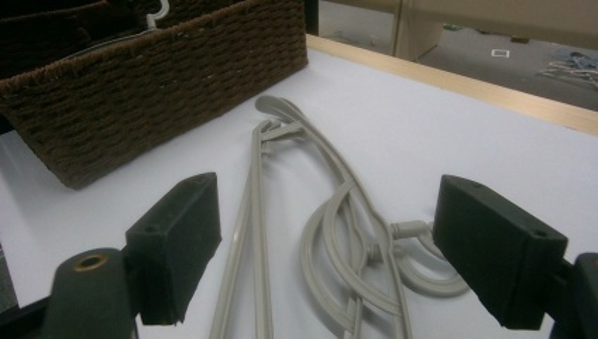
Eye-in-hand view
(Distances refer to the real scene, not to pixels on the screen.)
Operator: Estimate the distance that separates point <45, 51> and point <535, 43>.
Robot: 2.416 metres
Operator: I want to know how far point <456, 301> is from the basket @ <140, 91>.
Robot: 0.350 metres
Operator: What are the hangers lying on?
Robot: A white tabletop.
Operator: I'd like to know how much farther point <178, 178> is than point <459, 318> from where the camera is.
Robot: 0.122 metres
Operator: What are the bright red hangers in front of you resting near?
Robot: The hangers in front of you are grey, not bright red, and they are resting near a wicker basket.
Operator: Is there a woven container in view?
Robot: Yes, there is a woven container at the upper left.
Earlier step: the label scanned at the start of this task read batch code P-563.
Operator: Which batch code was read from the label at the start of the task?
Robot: The batch code read from the label was P-563.
